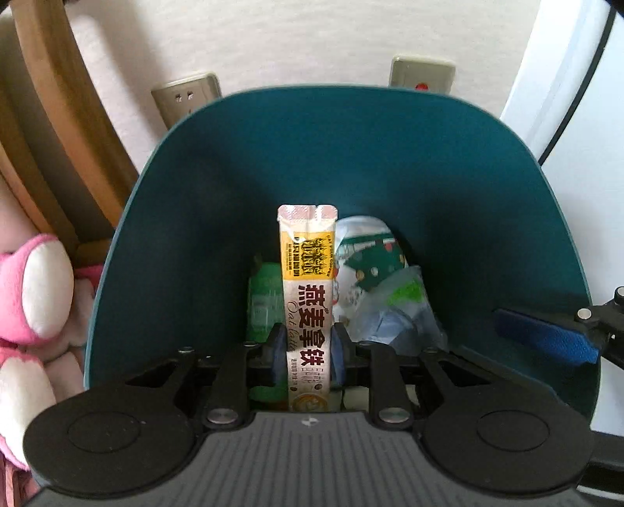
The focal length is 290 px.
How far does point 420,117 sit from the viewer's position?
0.164 meters

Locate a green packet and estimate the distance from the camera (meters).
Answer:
(265, 296), 0.246 meters

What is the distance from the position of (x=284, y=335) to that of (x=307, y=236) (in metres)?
0.042

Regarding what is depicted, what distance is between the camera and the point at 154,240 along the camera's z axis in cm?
13.8

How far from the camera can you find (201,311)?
18.8 centimetres

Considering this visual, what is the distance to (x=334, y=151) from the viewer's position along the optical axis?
199 millimetres

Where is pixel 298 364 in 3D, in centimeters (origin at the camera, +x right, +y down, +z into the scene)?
(-0.6, 4.8, 12.8)

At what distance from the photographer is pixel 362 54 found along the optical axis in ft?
0.856

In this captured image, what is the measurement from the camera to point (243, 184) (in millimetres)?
209

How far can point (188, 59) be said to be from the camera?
23.9 centimetres

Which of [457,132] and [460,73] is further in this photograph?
[460,73]

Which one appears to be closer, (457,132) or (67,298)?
(457,132)

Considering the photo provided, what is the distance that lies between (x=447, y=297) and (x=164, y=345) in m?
0.224

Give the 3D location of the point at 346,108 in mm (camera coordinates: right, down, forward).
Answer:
(22, -96, 167)

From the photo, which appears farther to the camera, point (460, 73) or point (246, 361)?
point (460, 73)

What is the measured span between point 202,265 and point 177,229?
0.037 metres

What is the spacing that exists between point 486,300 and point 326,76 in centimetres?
28.4

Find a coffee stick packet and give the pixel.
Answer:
[308,273]

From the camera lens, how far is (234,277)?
0.237m
